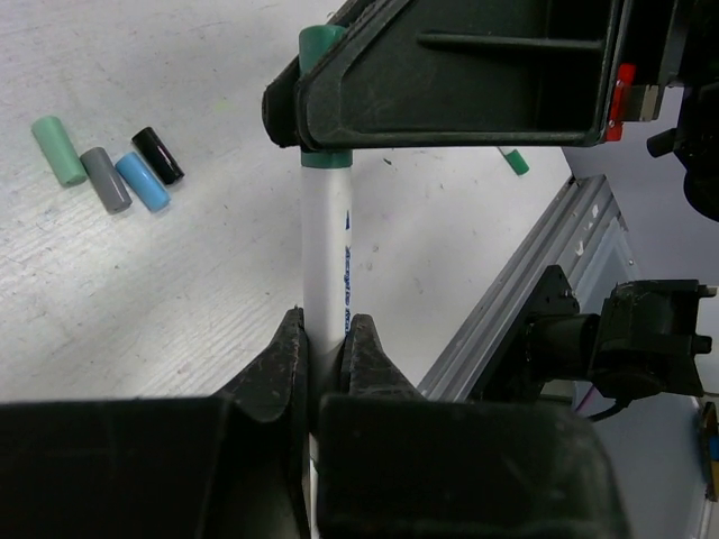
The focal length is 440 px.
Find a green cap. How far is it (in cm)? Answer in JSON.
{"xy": [51, 135], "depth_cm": 20.7}
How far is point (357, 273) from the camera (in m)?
0.322
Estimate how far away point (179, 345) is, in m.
0.240
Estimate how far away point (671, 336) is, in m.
0.316
